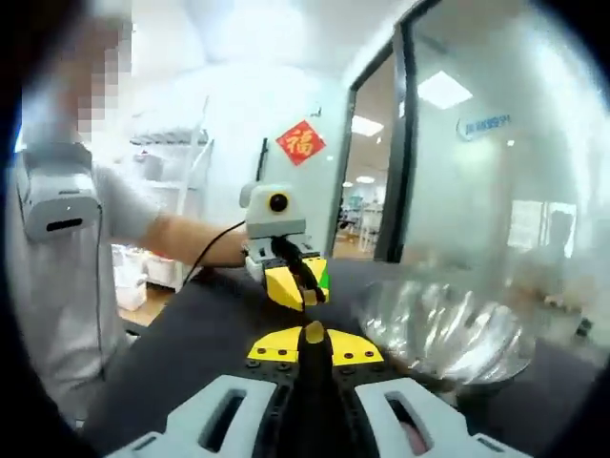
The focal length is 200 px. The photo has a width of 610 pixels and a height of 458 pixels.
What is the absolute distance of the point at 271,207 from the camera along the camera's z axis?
0.25 meters

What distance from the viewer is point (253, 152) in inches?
70.26

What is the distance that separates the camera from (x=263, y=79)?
5.509 ft

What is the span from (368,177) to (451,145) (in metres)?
1.29

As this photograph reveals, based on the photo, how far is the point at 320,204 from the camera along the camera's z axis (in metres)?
1.84

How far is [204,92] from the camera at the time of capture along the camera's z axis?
161.7 centimetres

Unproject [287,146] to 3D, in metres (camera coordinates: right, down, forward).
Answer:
(-0.233, -0.821, 1.760)

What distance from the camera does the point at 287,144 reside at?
1.76m

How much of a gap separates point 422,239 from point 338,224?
117.2cm

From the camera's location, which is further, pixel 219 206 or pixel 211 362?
pixel 219 206

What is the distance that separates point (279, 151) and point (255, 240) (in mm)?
1732

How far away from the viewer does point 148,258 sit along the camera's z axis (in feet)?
4.49

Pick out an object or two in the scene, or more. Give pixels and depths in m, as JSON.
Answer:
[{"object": "table", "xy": [191, 343], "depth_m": 0.170}]

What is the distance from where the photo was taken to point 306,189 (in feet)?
5.96

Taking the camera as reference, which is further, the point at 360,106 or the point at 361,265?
the point at 360,106

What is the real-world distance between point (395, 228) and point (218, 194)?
1681 mm

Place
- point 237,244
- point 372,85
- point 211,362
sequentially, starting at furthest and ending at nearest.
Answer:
point 372,85 > point 237,244 > point 211,362

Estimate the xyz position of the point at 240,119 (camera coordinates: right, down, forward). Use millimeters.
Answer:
(-737, -1176, 1742)
